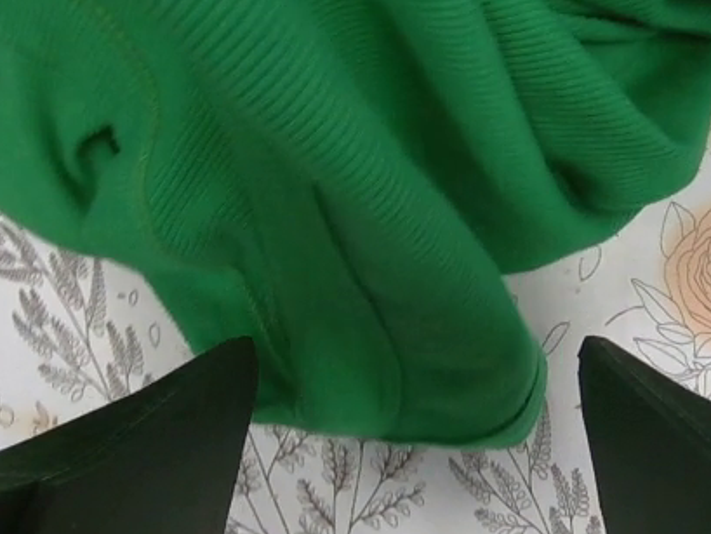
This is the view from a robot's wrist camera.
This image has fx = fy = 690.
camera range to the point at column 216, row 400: 0.124 metres.
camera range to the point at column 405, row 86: 0.125 metres.
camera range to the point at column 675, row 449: 0.089 metres.
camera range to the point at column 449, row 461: 0.205 metres.
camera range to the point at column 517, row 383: 0.157 metres.
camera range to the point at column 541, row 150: 0.136 metres.
